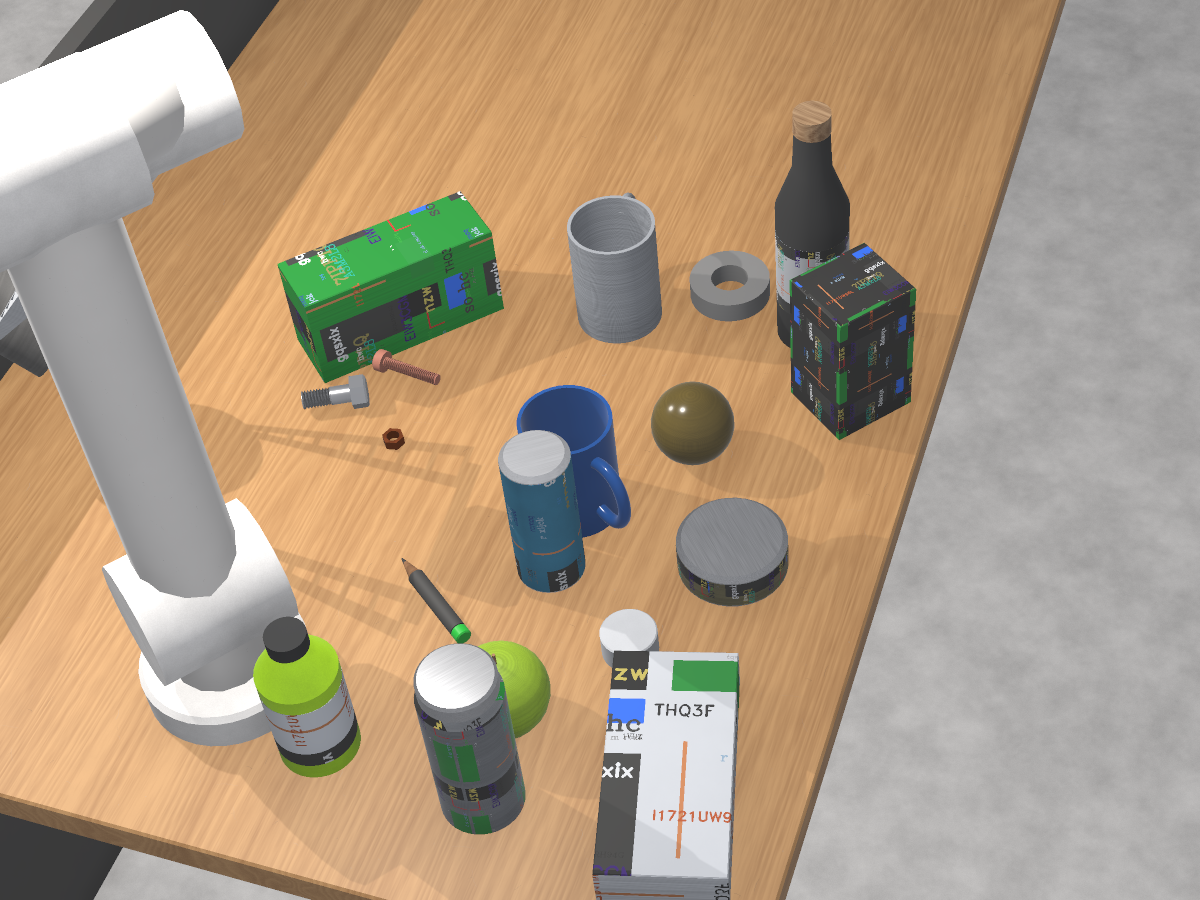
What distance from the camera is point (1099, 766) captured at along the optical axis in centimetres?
208.6

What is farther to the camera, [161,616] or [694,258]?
[694,258]

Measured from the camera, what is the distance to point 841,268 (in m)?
1.556

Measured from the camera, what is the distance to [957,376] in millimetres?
2480

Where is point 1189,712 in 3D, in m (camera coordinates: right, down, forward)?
(0.628, 0.280, 2.122)

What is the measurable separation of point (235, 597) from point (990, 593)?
3.652 ft

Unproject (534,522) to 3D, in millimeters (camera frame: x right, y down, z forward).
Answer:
(-48, 53, 1461)

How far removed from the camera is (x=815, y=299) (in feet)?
5.037

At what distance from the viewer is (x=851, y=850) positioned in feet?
6.704

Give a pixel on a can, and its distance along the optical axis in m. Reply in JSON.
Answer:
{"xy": [732, 551], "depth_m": 1.495}

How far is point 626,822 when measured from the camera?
1343mm

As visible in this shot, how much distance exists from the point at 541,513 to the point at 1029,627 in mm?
934

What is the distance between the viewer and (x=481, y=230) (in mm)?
1678

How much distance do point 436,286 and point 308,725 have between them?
45.3 cm

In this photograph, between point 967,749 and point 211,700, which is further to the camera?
point 967,749

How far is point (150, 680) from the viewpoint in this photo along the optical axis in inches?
57.38

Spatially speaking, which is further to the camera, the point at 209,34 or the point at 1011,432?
the point at 1011,432

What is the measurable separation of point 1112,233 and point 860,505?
1.216 meters
